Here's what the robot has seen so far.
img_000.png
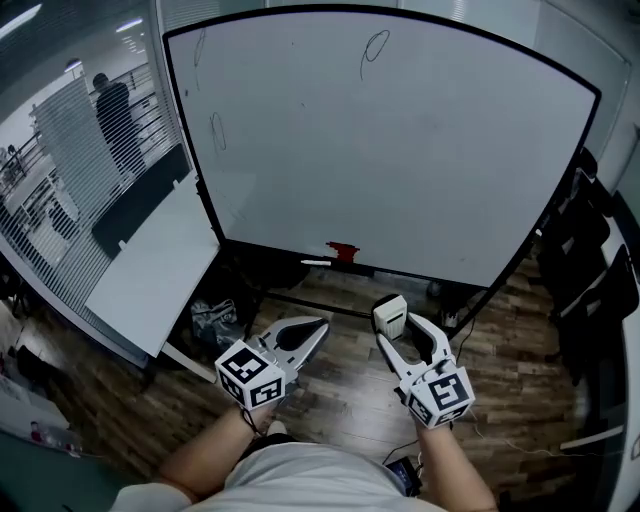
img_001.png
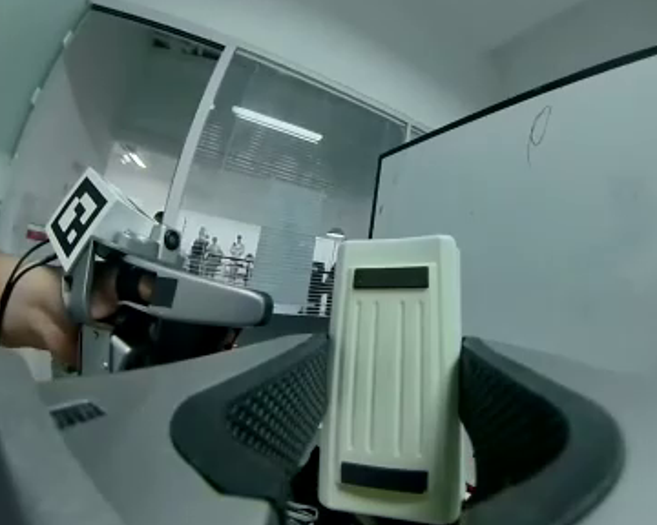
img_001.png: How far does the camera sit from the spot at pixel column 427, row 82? The depth is 1.84 m.
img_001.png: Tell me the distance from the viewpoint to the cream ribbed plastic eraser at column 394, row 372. Somewhere near 0.11 m.
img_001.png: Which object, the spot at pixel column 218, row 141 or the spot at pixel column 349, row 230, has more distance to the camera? The more distant is the spot at pixel column 349, row 230.
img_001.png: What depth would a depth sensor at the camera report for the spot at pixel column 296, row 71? Estimated at 1.43 m.
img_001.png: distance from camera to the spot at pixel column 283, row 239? 1.53 m from the camera.
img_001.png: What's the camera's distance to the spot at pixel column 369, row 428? Close to 0.11 m.
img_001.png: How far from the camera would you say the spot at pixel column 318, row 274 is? The depth is 1.60 m.
